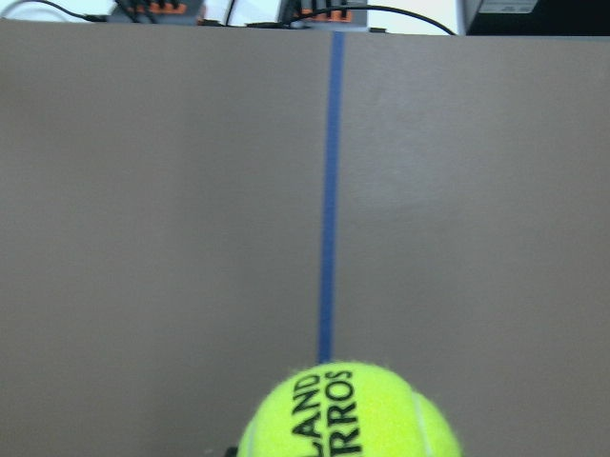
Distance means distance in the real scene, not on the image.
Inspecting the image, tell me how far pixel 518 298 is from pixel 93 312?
33.7 cm

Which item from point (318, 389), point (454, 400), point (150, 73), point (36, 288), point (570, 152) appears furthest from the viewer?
point (150, 73)

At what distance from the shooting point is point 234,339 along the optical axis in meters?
0.35

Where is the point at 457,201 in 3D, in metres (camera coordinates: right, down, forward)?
(0.120, -0.020, 0.347)

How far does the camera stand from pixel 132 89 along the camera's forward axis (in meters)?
0.41

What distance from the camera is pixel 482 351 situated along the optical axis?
12.64 inches

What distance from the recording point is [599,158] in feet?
1.11

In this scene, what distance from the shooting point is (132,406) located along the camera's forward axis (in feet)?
1.14

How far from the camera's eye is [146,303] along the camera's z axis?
0.36 m

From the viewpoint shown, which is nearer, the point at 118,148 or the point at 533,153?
the point at 533,153

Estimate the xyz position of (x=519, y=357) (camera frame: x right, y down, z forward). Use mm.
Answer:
(155, 94, 317)

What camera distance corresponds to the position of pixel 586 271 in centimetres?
32.3

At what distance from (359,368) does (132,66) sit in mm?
384

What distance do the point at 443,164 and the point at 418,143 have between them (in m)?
0.03

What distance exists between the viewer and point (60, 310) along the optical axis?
0.37m

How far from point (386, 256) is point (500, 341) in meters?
0.10

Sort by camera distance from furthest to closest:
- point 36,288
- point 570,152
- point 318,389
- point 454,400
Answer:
point 36,288 > point 570,152 > point 454,400 > point 318,389

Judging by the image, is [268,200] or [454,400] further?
[268,200]

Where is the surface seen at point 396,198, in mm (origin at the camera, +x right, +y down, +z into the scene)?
(74, -23, 353)

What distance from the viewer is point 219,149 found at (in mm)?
383

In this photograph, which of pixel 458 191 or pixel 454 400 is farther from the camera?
pixel 458 191

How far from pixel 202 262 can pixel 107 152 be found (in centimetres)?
13.8

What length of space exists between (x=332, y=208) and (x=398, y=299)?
0.09 m
